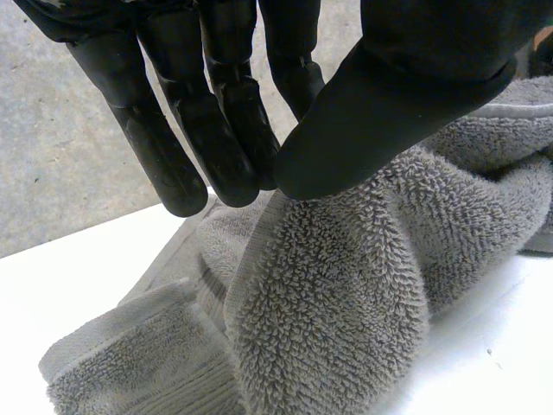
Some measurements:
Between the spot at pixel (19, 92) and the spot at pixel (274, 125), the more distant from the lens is the spot at pixel (274, 125).
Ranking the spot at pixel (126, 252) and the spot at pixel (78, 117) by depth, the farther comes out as the spot at pixel (78, 117).
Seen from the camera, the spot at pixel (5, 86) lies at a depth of 48.6 cm.
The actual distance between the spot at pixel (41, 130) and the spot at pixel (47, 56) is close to 11.0 cm.
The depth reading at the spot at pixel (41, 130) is 51.7 cm.
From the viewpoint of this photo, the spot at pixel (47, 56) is 50.3 cm away.
